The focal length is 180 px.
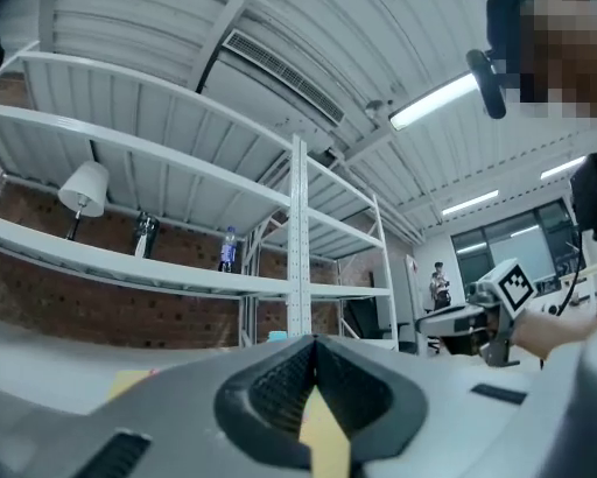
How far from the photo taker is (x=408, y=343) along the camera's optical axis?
151.8 cm

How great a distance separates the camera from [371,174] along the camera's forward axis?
8.580 ft

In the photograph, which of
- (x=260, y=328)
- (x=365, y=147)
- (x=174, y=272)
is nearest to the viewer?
(x=174, y=272)

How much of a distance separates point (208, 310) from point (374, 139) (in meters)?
2.394

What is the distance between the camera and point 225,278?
0.573 meters

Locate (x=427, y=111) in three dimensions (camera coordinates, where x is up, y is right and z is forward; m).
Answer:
(1.228, 1.163, 1.200)

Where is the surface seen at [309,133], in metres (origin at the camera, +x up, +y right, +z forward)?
(1.082, 0.096, 1.664)

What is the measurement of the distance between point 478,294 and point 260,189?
81.9 cm

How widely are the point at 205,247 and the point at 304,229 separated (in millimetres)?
746

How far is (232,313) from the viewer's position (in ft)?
3.738

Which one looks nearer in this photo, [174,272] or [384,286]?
[174,272]

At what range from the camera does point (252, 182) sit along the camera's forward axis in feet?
2.536

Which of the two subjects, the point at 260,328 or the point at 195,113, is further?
the point at 260,328

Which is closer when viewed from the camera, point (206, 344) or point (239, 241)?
point (206, 344)

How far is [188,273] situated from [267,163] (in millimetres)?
941

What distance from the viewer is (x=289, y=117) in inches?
59.17

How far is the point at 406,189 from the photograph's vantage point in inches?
113.05

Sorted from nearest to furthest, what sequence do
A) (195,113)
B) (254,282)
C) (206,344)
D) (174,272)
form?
(174,272) → (254,282) → (195,113) → (206,344)

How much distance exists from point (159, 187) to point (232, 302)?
33.21 inches

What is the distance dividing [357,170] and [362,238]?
1.732m

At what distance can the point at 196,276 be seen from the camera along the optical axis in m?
0.515

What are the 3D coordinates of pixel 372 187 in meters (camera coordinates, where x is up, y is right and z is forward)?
(0.936, 1.292, 2.893)

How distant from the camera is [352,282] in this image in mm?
2126
